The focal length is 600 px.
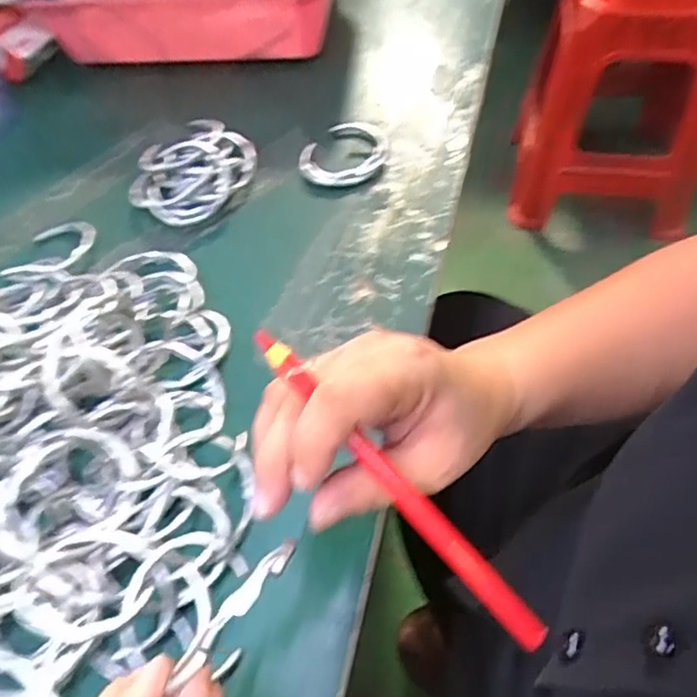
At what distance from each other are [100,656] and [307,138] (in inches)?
15.52

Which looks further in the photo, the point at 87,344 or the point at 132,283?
the point at 132,283

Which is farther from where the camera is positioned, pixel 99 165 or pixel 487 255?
pixel 487 255

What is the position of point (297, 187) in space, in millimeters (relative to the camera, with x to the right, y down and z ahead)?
(-39, -124, 460)

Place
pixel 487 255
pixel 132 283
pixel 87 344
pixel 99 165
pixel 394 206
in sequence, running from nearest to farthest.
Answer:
pixel 87 344
pixel 132 283
pixel 394 206
pixel 99 165
pixel 487 255

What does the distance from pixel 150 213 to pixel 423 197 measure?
0.204m

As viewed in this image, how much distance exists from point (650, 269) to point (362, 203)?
7.97 inches

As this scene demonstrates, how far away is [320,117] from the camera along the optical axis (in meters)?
0.591

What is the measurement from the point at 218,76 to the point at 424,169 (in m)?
0.230

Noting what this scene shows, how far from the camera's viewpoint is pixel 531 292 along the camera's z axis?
140.4cm

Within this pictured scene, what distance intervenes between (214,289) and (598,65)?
110.1 centimetres

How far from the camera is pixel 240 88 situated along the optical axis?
56.4cm

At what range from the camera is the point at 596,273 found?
4.633 ft

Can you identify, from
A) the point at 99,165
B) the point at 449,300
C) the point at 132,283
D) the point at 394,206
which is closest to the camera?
the point at 132,283

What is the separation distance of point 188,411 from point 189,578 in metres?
0.097

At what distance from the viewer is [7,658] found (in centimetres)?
27.7

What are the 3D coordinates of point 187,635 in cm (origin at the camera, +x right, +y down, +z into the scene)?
(-7.8, 13.9, 29.1)

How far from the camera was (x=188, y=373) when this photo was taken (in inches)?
14.59

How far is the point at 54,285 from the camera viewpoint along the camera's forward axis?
404 millimetres

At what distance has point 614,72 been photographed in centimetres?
134.0

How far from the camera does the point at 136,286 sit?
39.1cm

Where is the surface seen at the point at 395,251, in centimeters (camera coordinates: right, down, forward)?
(3.3, -6.8, 42.3)

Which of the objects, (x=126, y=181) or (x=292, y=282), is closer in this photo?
(x=292, y=282)
